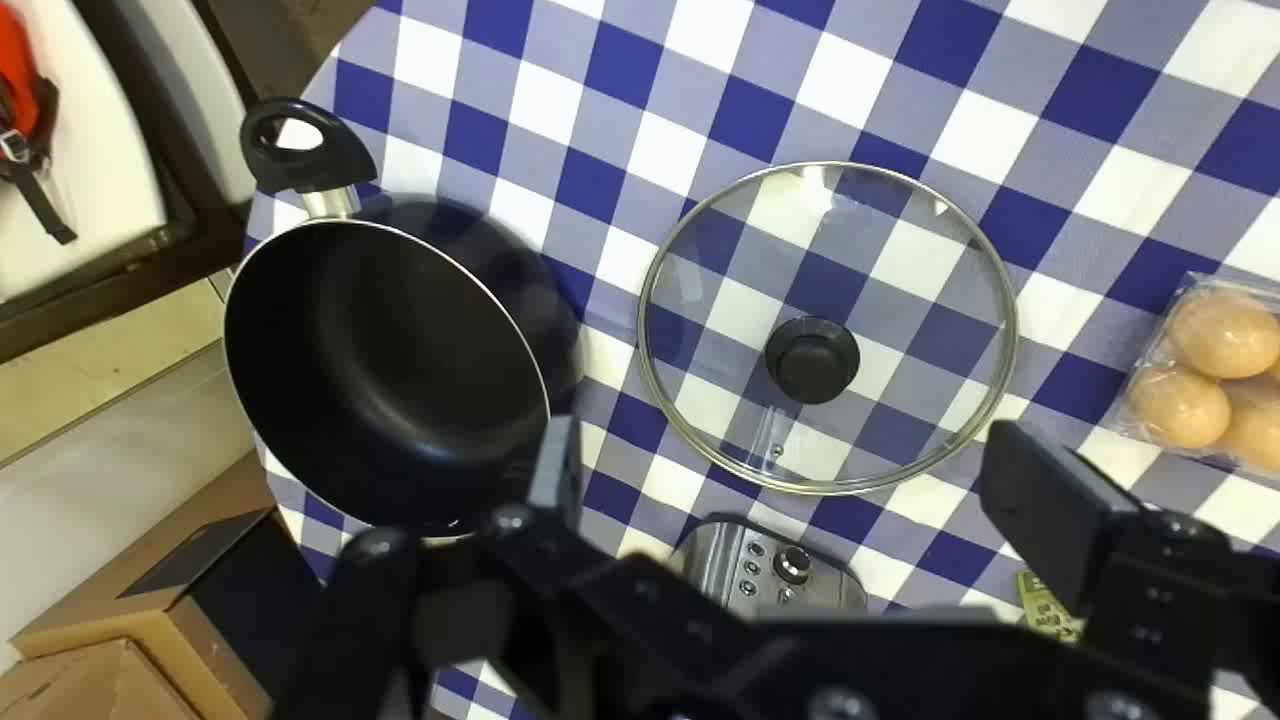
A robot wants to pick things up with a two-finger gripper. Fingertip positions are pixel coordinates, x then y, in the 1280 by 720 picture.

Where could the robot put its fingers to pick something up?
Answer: [[751, 343], [875, 354]]

